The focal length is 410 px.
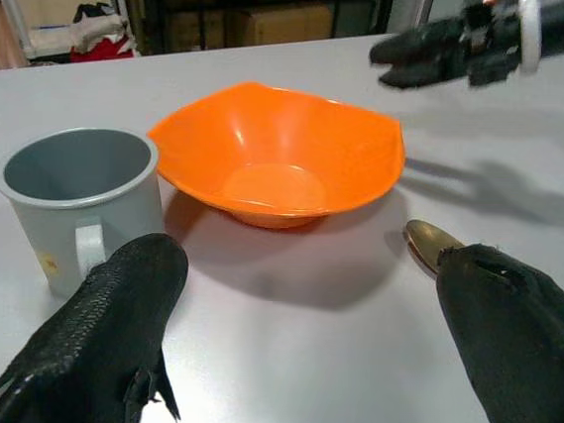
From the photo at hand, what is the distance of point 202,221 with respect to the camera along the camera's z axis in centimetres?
31.0

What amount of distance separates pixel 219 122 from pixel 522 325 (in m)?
0.320

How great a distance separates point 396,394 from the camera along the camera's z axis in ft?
0.715

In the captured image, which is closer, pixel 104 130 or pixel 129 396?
pixel 129 396

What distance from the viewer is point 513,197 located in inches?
14.53

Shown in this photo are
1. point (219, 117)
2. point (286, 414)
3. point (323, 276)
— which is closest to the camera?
point (286, 414)

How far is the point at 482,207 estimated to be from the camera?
0.354 m

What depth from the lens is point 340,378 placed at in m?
0.223

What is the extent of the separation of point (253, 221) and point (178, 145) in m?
0.088

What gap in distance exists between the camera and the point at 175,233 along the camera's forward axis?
0.299 m

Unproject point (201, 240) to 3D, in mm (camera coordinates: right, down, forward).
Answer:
(-59, 21, 295)

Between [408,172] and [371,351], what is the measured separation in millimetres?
200

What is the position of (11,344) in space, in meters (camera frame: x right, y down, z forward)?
(-0.155, 0.076, 0.225)

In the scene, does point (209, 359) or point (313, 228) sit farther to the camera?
point (313, 228)

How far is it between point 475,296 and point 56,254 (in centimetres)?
21.0

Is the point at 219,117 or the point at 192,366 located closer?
the point at 192,366

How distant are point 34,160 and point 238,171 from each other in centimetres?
16.8

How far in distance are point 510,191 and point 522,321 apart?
350 millimetres

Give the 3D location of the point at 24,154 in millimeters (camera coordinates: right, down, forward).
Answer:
(-147, -33, 227)

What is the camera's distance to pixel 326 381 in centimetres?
22.2

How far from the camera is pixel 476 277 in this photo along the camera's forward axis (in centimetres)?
8.3

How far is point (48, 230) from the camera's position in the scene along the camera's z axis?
0.663 ft

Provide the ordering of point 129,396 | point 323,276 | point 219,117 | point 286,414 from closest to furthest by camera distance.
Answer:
point 129,396
point 286,414
point 323,276
point 219,117
